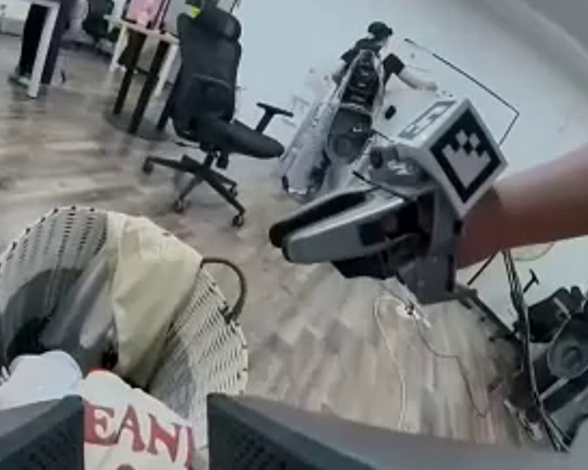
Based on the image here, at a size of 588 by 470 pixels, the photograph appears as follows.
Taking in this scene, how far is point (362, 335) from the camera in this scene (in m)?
1.70

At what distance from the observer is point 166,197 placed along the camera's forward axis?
161.0 centimetres

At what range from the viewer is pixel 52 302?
0.53m

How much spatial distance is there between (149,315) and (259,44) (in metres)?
4.29

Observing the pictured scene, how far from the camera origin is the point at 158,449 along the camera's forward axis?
0.847ft

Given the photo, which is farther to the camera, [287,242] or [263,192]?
[263,192]

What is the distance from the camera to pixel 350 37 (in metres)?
3.78

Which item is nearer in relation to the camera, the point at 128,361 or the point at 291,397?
the point at 128,361

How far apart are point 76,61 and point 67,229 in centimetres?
427.0

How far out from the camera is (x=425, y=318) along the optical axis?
2.48m

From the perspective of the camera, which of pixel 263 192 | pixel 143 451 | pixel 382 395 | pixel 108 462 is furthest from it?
pixel 263 192

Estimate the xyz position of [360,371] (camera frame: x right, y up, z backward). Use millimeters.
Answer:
(314, -576, -1438)

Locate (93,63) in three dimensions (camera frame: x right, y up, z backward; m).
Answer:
(-2.568, 2.525, -3.663)

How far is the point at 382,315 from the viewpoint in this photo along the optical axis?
2.04 meters

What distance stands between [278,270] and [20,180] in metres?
1.30

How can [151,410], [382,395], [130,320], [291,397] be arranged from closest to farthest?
1. [151,410]
2. [130,320]
3. [291,397]
4. [382,395]

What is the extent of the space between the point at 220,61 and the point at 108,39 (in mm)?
4059

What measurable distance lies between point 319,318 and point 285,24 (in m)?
3.75

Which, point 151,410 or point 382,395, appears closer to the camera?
point 151,410

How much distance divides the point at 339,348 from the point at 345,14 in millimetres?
3834

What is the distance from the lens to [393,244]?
287 mm

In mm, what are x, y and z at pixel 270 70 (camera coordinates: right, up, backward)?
(-179, 2067, -4010)

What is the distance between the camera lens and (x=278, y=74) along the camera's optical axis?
400.8 centimetres
